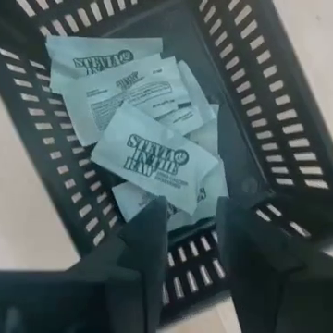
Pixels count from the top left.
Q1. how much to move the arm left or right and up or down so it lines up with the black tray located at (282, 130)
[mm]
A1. right: 48 mm, up: 21 mm

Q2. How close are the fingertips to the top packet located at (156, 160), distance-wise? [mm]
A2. 57 mm

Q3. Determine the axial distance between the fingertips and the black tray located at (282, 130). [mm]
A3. 44 mm

